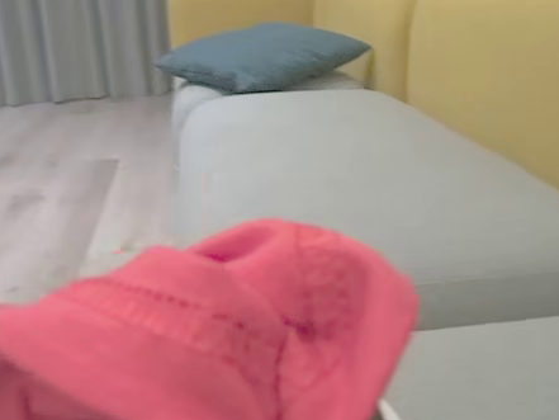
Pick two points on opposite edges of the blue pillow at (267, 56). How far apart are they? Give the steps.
Real span ≈ 63.4 cm
Edges: (160, 69), (369, 45)
Span in the image = √((369 − 160)² + (69 − 45)²) = 210 px
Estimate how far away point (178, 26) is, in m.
2.792
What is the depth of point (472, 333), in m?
0.505
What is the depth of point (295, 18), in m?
2.779
